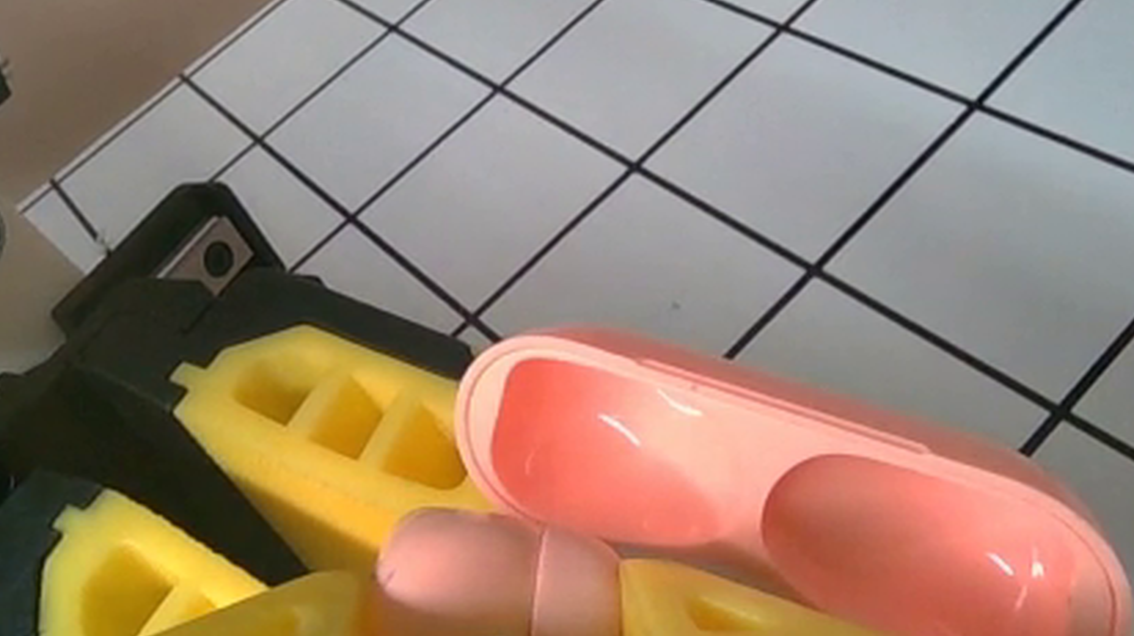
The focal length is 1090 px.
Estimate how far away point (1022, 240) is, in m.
0.391
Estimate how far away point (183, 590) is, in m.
0.120
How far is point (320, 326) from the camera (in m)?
0.143
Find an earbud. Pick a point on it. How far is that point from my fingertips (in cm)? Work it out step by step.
Where the fingertips would meet: at (494, 624), depth ≈ 9.3 cm
Earbud: at (485, 598), depth ≈ 8.5 cm
Forward = object depth - fingertip depth = 8.5 - 9.3 = -0.8 cm
Right of the fingertips ≈ -0.1 cm
Down from the fingertips ≈ -0.5 cm
Total distance = √(forward² + right² + down²) = √((-0.8)² + (-0.1)² + (-0.5)²) = 0.9 cm
